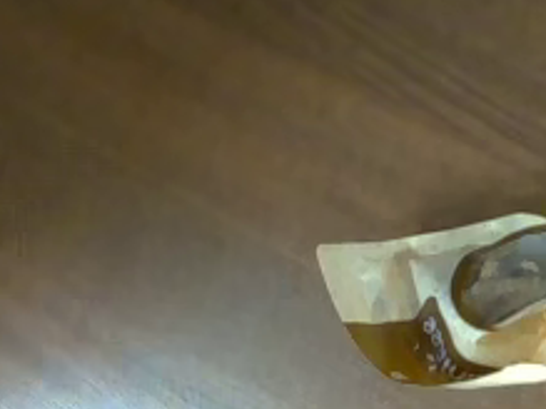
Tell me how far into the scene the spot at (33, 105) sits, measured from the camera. roughly 556 millimetres
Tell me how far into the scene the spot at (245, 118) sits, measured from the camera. roughly 489 millimetres
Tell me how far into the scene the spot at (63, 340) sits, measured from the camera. roughly 513 millimetres
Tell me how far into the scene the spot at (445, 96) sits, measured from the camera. roughly 439 millimetres
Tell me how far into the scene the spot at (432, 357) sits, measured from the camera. roughly 373 millimetres
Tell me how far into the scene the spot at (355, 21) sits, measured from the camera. roughly 471 millimetres
